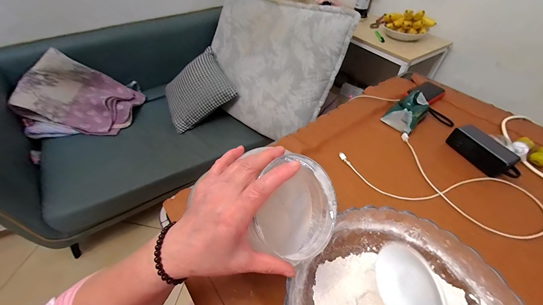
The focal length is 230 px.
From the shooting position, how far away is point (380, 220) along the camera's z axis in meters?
0.380

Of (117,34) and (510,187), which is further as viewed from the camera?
(117,34)

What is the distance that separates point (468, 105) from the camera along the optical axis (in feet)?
2.414

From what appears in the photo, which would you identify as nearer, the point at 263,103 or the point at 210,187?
the point at 210,187

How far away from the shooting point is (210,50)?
1.279m

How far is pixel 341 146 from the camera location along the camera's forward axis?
1.917 feet

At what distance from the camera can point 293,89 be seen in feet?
3.369

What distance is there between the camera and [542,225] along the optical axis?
0.447m

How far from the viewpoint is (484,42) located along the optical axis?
3.084ft

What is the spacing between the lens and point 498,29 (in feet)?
2.955

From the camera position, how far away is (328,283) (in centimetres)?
34.8

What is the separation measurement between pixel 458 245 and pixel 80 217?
118.7 cm

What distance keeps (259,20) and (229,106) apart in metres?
0.449

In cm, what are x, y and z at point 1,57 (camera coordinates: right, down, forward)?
(-118.0, -41.5, 100.9)

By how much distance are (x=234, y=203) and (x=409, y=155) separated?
0.518 meters

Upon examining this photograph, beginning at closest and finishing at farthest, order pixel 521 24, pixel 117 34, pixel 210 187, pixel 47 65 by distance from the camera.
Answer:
pixel 210 187
pixel 521 24
pixel 47 65
pixel 117 34

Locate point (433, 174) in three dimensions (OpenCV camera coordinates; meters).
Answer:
(0.380, 0.051, 0.542)

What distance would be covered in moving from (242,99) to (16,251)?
1.276 metres

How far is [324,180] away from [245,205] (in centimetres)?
11.7

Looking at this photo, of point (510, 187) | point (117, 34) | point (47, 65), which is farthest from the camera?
point (117, 34)

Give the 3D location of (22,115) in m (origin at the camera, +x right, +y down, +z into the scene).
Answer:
(-1.087, -0.164, 1.008)

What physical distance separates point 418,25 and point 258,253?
1.142 meters

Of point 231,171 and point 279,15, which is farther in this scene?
point 279,15
